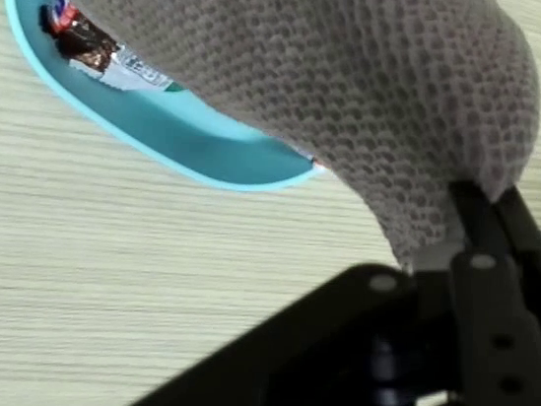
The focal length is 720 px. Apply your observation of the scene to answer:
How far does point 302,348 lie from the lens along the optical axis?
0.104 m

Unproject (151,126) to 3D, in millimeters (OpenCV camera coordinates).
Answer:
(-58, -38, 360)

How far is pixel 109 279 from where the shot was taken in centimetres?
41.4

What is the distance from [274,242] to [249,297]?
0.038 meters

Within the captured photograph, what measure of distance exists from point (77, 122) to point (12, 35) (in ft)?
0.166

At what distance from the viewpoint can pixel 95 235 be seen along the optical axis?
0.399 metres

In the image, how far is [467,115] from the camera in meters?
0.154

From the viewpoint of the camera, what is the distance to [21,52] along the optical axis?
13.66 inches

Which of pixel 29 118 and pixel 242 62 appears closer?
pixel 242 62

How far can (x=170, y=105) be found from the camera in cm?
37.1

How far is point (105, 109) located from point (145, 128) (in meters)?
0.022

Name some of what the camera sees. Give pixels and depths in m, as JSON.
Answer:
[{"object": "blue tray", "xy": [214, 149], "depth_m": 0.378}]

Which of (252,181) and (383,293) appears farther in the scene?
(252,181)

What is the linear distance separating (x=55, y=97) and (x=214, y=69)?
19.5 centimetres

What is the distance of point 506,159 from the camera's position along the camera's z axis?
0.501 feet

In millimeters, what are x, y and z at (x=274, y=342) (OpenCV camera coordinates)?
(1, 20, 106)

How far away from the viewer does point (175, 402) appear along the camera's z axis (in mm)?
96

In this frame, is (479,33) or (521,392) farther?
(479,33)
